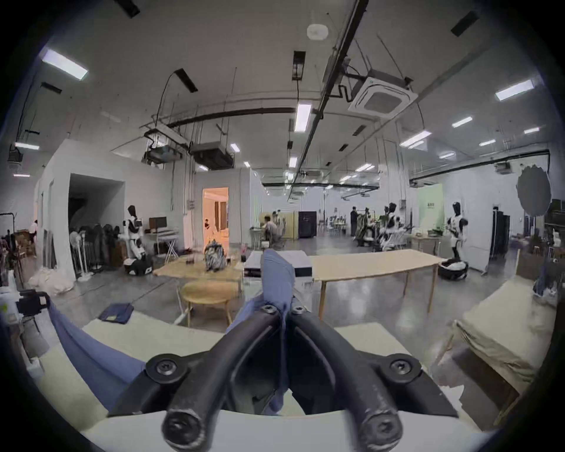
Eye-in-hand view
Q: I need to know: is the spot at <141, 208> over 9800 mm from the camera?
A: no
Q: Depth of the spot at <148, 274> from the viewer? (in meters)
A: about 2.961 m
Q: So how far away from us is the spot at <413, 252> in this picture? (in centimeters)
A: about 148.4 cm
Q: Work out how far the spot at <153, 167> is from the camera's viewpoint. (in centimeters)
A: about 452.4 cm
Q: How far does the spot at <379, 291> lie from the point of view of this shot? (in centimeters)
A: about 213.6 cm
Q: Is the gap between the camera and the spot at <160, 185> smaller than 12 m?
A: yes
